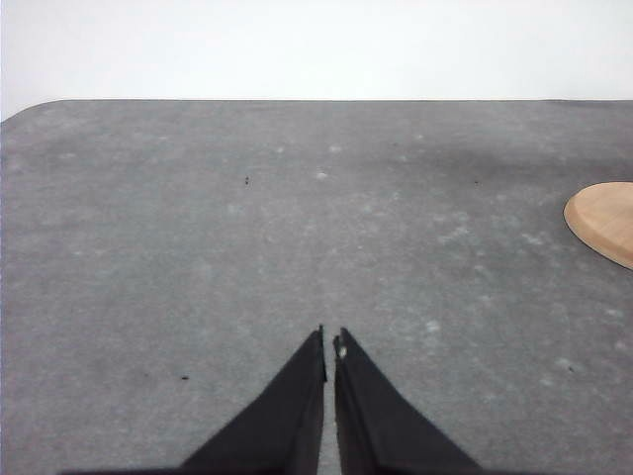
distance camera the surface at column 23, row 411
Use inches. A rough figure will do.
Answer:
About 9 in
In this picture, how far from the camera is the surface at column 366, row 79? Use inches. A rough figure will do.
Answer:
About 27 in
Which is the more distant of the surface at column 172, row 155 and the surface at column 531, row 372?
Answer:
The surface at column 172, row 155
